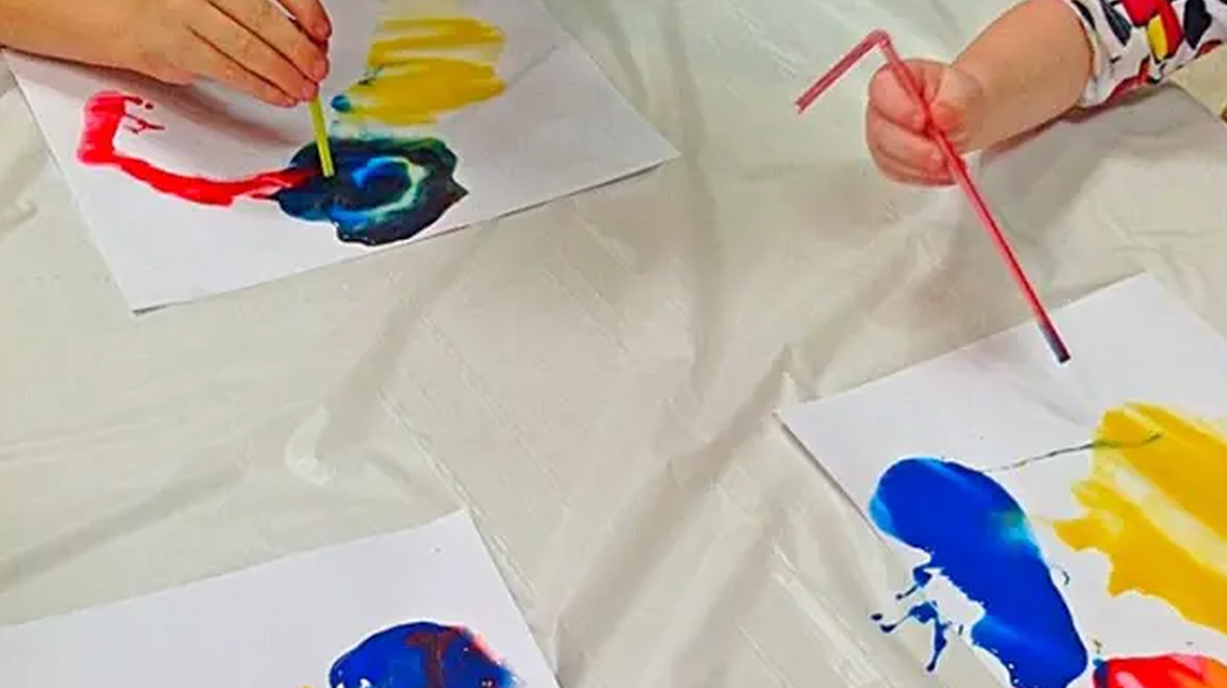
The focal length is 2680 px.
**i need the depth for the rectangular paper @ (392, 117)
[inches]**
about 50.9 in

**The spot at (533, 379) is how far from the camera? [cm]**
about 116.8 cm

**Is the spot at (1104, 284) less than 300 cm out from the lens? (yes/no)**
yes

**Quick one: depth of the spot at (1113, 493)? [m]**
about 1.132 m

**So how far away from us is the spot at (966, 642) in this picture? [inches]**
about 42.4 in

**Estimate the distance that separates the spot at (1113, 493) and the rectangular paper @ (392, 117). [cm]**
about 39.5 cm

